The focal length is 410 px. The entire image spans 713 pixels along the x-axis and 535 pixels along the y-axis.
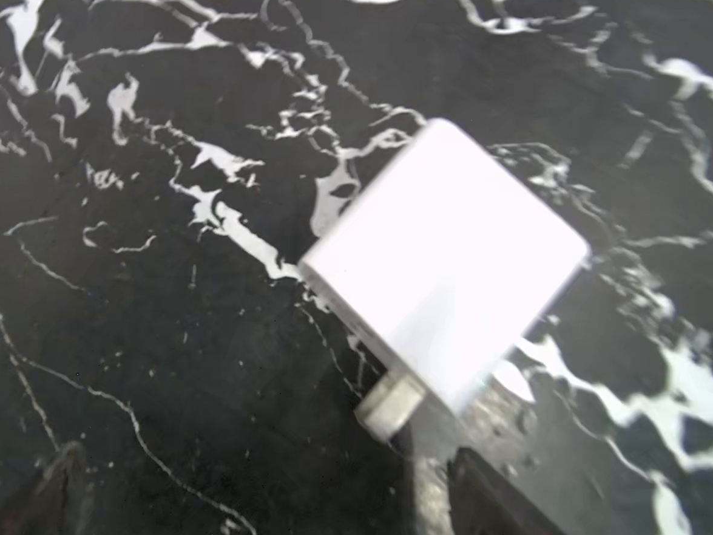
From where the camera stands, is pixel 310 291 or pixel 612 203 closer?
pixel 310 291

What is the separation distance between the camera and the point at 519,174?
143 millimetres

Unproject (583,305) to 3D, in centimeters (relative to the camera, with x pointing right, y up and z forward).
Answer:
(6.5, -1.0, 14.0)

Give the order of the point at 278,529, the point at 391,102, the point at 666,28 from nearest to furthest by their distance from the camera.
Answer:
1. the point at 278,529
2. the point at 391,102
3. the point at 666,28

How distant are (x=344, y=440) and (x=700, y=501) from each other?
0.317ft

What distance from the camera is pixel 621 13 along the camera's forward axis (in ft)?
0.523

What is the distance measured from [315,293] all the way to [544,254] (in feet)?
0.194

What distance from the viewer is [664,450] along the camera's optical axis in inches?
5.42

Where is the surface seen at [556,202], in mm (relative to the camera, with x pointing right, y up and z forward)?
(60, 20, 144)

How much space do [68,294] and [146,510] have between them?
0.062m

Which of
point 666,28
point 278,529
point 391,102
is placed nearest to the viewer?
point 278,529

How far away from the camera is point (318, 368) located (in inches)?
4.78

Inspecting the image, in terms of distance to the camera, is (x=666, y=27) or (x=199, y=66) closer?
(x=199, y=66)

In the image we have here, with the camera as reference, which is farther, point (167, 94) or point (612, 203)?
point (612, 203)

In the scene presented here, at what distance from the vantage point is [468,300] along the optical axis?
103mm

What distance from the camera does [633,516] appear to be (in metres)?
0.133

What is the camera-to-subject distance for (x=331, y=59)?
137 mm

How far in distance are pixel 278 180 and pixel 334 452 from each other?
77 mm

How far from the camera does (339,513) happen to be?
0.117 meters

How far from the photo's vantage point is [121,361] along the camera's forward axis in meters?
0.110

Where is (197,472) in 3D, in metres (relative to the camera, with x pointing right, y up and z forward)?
(-0.045, -0.054, 0.111)

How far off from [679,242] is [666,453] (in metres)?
0.058

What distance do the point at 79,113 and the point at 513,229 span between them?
5.28 inches
